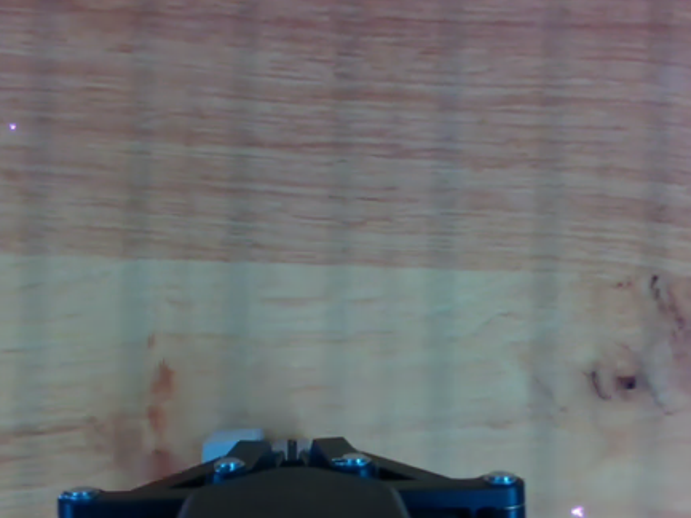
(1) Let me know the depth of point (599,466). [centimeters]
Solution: 28
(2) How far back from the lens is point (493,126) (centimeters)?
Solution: 29
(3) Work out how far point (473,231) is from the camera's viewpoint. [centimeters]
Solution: 28
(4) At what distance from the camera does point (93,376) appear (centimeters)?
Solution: 28
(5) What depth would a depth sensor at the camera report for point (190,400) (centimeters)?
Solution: 28
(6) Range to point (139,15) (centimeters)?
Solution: 28
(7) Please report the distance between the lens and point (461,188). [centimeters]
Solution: 28
